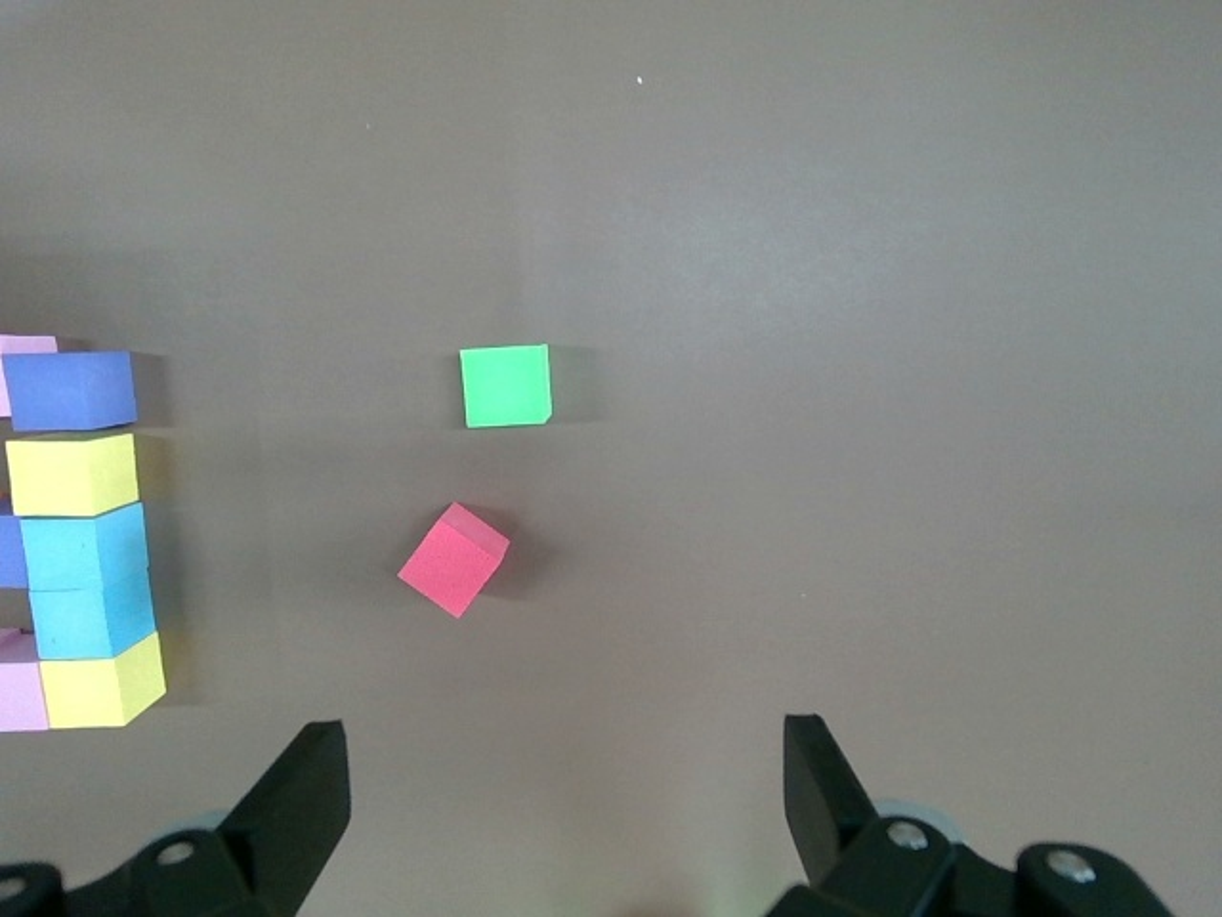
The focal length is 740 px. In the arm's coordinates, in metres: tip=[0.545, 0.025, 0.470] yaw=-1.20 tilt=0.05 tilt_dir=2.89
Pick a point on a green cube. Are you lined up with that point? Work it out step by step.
Green cube: pixel (506, 388)
Where the gripper would land: (613, 445)
Error right in the image ≈ -0.079 m
Error up in the image ≈ 0.052 m
Image right, in the arm's axes = (cos(yaw), sin(yaw)) = (cos(-1.20), sin(-1.20)) = (0.362, -0.932)
Image up, in the arm's axes = (-sin(yaw), cos(yaw)) = (0.932, 0.362)
Move = error right · image right + error up · image up = -0.079 · (0.362, -0.932) + 0.052 · (0.932, 0.362) = (0.020, 0.092) m
Target = tip + move = (0.545, 0.025) + (0.020, 0.092) = (0.565, 0.117) m
Length of the move = √(0.020² + 0.092²) = 0.094 m
Lined up (within 0.02 m)? 0.094 ≥ 0.02, so no
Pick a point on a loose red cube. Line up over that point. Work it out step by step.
Loose red cube: pixel (453, 558)
Where the gripper would land: (613, 445)
Error right in the image ≈ -0.127 m
Error up in the image ≈ -0.081 m
Image right, in the arm's axes = (cos(yaw), sin(yaw)) = (cos(-1.20), sin(-1.20)) = (0.362, -0.932)
Image up, in the arm's axes = (-sin(yaw), cos(yaw)) = (0.932, 0.362)
Move = error right · image right + error up · image up = -0.127 · (0.362, -0.932) + (-0.081) · (0.932, 0.362) = (-0.121, 0.089) m
Target = tip + move = (0.545, 0.025) + (-0.121, 0.089) = (0.424, 0.114) m
Length of the move = √((-0.121)² + 0.089²) = 0.150 m
Already lined up (within 0.02 m)? 0.150 ≥ 0.02, so no
